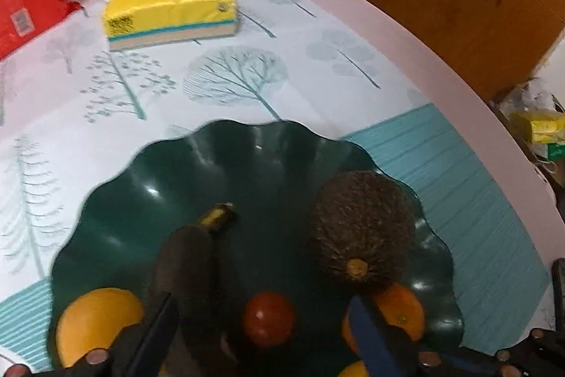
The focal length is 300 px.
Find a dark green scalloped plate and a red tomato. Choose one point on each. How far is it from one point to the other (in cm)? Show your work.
Dark green scalloped plate: pixel (104, 202), depth ≈ 15.8 cm
Red tomato: pixel (267, 318), depth ≈ 13.4 cm
Difference in the image plane ≈ 10.9 cm
Depth difference = 15.8 − 13.4 = 2.4 cm
Total distance = √(difference in the image plane² + depth difference²) = √(10.9² + 2.4²) = 11.2 cm
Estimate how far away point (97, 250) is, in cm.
15.2
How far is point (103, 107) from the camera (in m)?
0.22
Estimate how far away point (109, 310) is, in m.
0.11
